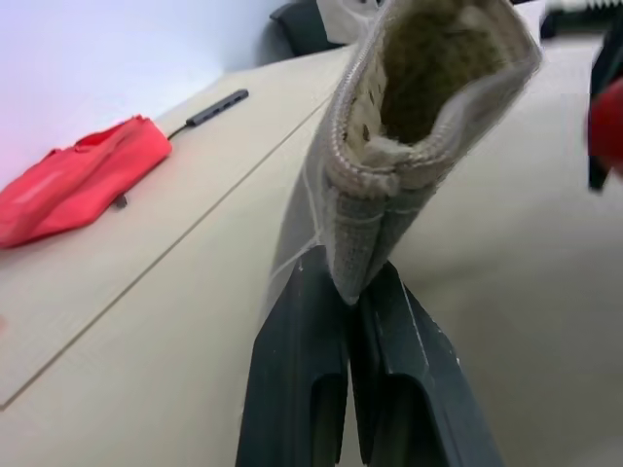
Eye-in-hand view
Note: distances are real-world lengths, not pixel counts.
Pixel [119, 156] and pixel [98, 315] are 8.9 in apart.
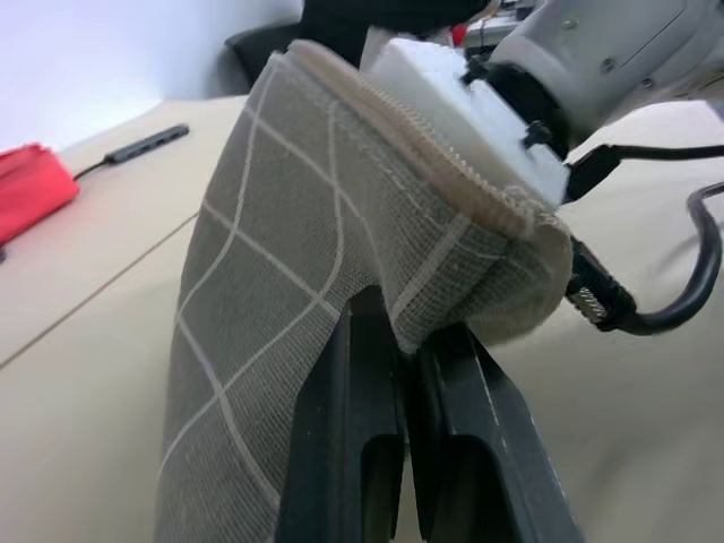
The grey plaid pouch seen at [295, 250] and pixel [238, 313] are 1.1 in apart.
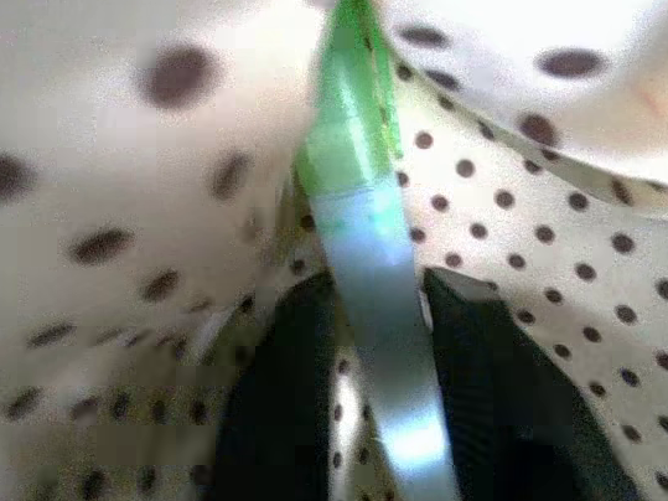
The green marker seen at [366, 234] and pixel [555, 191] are 1.7 in apart.
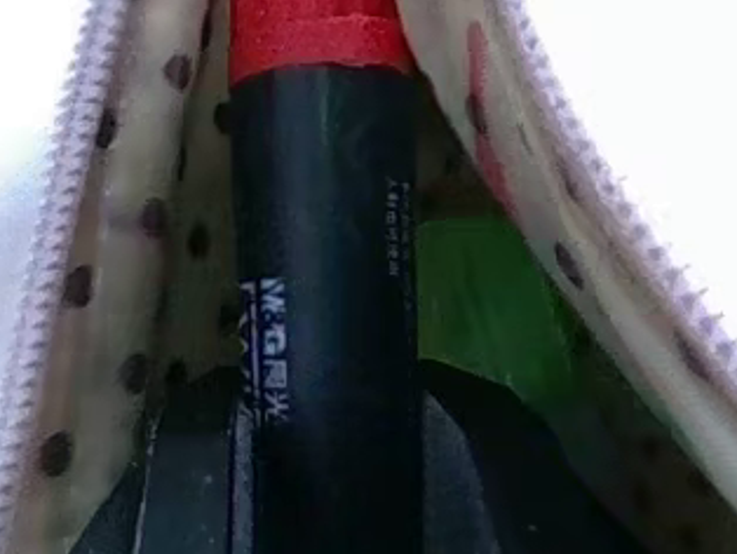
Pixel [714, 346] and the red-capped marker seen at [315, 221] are 1.4 in apart.
